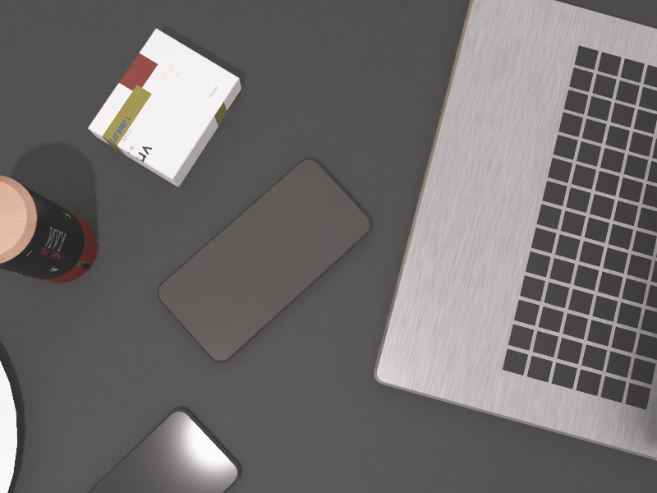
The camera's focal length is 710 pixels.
**Question:** is the box at pixel [166, 108] further away than 100 cm from cam
**Answer:** no

**Question:** I want the one farther from the camera, the can at pixel [42, 237] or pixel [424, 97].
**Answer:** pixel [424, 97]

**Question:** Find the distance between pixel [516, 317] and the camera.
**Answer:** approximately 53.4 cm

**Question:** distance camera the laptop at pixel [538, 229]
**Answer:** approximately 54.4 cm

**Question:** Distance of pixel [447, 344] from the lens?
**Answer:** approximately 53.0 cm

**Question:** whether pixel [500, 325] is farther from the viewer than pixel [56, 221]
**Answer:** yes

**Question:** The phone at pixel [264, 260] — depth?
**Answer:** approximately 53.7 cm

**Question:** What's the z-distance of pixel [331, 266] from the camera?
**Answer:** approximately 53.9 cm

